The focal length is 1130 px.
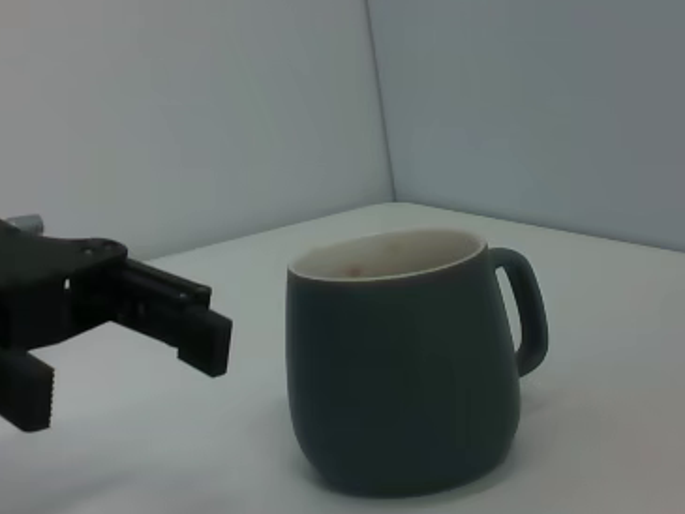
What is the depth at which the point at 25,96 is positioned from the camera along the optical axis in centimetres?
83.5

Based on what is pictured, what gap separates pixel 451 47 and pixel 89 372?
1.300 ft

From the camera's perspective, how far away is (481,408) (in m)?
0.434

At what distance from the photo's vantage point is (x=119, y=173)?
2.873 feet

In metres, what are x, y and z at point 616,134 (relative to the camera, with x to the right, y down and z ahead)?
(0.177, -0.079, 0.734)

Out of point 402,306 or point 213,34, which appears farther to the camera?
point 213,34

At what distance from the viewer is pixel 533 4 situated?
776mm

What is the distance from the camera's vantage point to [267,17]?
0.922m

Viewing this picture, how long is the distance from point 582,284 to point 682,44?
153mm

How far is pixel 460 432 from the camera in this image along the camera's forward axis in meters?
0.431

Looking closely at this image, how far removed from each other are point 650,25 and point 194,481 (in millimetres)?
402

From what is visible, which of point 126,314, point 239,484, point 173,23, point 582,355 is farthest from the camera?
point 173,23

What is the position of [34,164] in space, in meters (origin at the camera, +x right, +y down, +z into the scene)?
(-0.228, -0.069, 0.843)

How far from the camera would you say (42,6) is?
83.3cm

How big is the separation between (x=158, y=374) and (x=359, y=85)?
430 mm

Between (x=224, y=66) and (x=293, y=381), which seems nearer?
(x=293, y=381)

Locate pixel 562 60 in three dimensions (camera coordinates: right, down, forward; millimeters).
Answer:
(148, -132, 765)

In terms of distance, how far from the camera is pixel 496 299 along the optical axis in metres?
0.447

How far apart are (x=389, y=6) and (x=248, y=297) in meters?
0.320

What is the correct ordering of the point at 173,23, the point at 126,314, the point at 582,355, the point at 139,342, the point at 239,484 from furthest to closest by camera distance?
the point at 173,23
the point at 139,342
the point at 582,355
the point at 239,484
the point at 126,314

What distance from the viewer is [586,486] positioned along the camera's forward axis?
1.389ft

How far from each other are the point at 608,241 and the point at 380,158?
0.283m

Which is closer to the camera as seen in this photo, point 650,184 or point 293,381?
point 293,381
